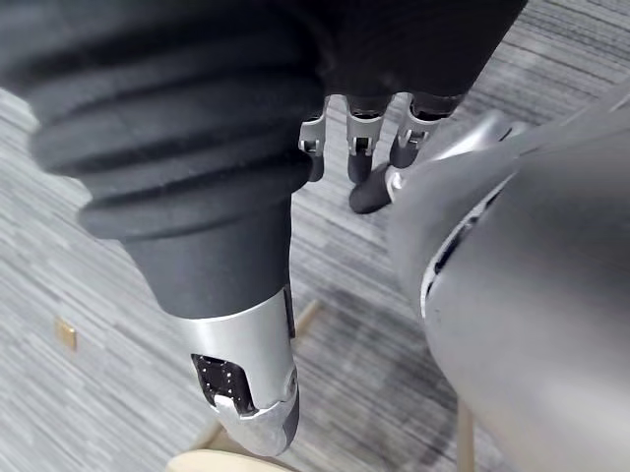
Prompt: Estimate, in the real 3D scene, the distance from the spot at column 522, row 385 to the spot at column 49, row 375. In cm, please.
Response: ~175.8 cm

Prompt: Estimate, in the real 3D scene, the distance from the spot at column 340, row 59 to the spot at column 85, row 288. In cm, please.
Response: ~122.5 cm

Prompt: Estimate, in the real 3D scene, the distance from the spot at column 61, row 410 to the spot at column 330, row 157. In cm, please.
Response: ~164.1 cm

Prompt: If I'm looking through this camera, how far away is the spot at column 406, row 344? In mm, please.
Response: Depth: 637 mm.

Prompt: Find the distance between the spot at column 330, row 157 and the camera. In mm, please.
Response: Estimated at 605 mm.

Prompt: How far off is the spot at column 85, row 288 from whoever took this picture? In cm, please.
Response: Roughly 100.9 cm from the viewpoint.

